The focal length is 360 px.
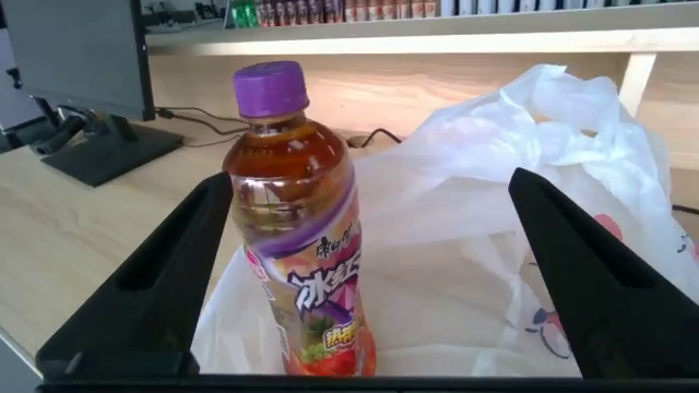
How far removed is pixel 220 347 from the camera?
27.5cm

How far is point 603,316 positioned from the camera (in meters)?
0.08

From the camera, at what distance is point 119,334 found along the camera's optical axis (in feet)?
0.21

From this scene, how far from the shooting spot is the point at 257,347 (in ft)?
0.90

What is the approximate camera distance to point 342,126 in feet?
1.90

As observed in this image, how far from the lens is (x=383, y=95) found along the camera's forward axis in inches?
20.16

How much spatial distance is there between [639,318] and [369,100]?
0.49 m

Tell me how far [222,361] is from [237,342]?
17 mm

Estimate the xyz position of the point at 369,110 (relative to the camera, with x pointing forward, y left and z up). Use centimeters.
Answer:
(53.8, -3.5, 12.9)

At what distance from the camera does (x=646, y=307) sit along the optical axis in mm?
69

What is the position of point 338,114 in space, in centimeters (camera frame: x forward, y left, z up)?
(57.0, 1.4, 13.1)

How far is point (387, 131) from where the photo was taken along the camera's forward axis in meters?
0.53

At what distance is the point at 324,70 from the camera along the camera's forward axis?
538 millimetres

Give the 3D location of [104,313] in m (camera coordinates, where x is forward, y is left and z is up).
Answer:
(0.066, 0.046, -0.022)
